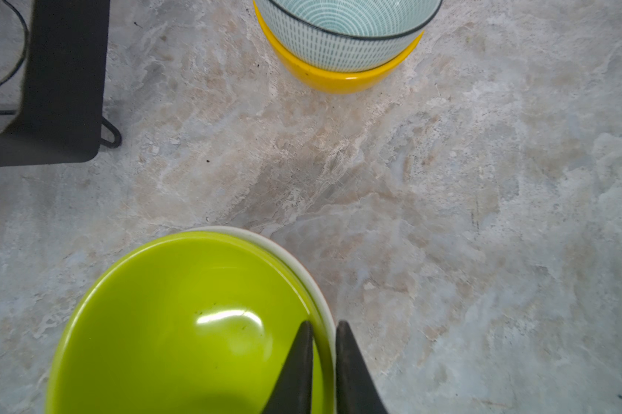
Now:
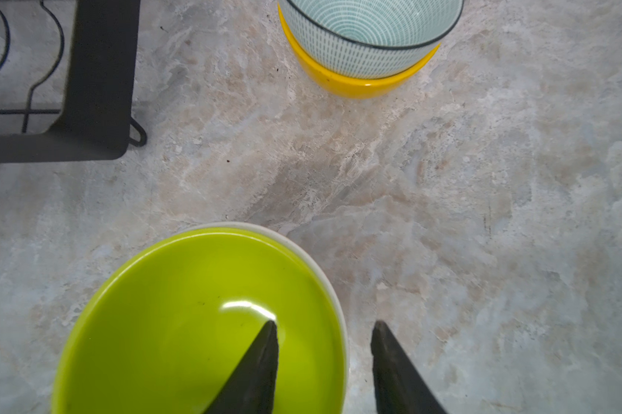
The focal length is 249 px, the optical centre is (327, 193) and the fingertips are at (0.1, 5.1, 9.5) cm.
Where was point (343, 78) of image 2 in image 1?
[322, 72]
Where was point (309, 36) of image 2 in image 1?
[286, 29]
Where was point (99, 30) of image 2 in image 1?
[62, 25]
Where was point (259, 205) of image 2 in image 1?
[241, 206]
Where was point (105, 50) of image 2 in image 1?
[69, 46]
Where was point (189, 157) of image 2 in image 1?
[166, 158]
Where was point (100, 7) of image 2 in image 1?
[63, 0]
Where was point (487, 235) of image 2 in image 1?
[475, 231]
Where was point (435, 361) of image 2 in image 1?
[424, 360]
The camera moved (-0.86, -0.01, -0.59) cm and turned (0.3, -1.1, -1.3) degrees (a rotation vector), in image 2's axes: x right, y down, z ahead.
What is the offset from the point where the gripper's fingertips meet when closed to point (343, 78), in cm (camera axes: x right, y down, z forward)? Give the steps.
In image 1: (322, 72)
Lens distortion: small
Without the rotation = (322, 72) rotated by (-0.3, 1.1, 1.3) degrees = (330, 74)
Parallax in x = 330 - 343 = -13 px
Pixels from centre = 330 - 327 = 3 px
Depth = (focal length * move right - pixels from centre * move ahead) / parallax = (249 * (-0.86) - 3 * (-0.59)) / (-13) = (-214.14 - (-1.77)) / (-13) = -212.37 / (-13) = 16.3 cm
Right of the camera: about 1.0 cm
Down from the camera: about -7.0 cm
From the fingertips = (right, down, depth) - fingertips = (1.0, -7.0, 16.3) - (0.1, 5.1, 9.5) = (0.9, -12.1, 6.8) cm
Between the fingers? no
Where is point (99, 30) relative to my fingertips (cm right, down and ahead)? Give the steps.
In image 1: (62, 25)
Lens distortion: small
Without the rotation = (62, 25) rotated by (-0.3, 1.1, 1.3) degrees = (77, 24)
Parallax in x = 77 - 99 = -22 px
Pixels from centre = 77 - 327 = -250 px
Depth = (focal length * move right - pixels from centre * move ahead) / parallax = (249 * (-0.86) - (-250) * (-0.59)) / (-22) = (-214.14 - 147.5) / (-22) = -361.64 / (-22) = 16.4 cm
Right of the camera: about -15.1 cm
Down from the camera: about -10.0 cm
From the fingertips = (right, down, depth) - fingertips = (-15.1, -10.0, 16.4) - (0.1, 5.1, 9.5) = (-15.2, -15.1, 6.9) cm
Between the fingers? no
